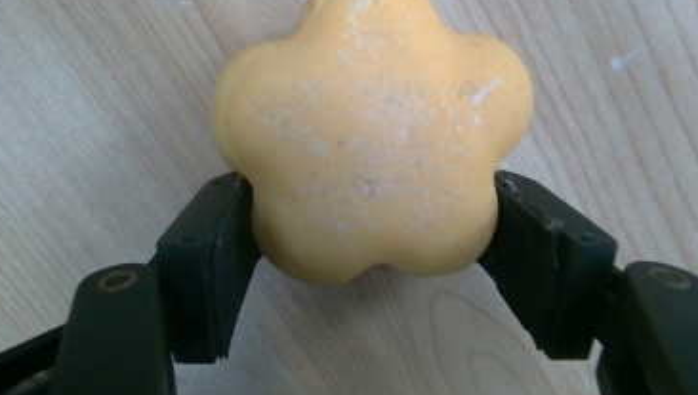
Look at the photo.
Estimate the distance from the camera to the point at (296,304).
[A] 11.7 centimetres [B] 21.9 centimetres
Answer: A
How far off is the orange flower-shaped soap seen at (370,121) from whoever took this picture?
[A] 7.1 centimetres [B] 3.3 centimetres
Answer: A
In this image, which is closer: the point at (470,121) or the point at (653,374)?
[A] the point at (470,121) [B] the point at (653,374)
Answer: B
please estimate depth for the point at (67,271)
[A] 11.1 centimetres [B] 19.0 centimetres
Answer: A
What's the camera's distance to the point at (14,75)?
[A] 19.4 centimetres [B] 5.5 centimetres [C] 10.3 centimetres
Answer: C
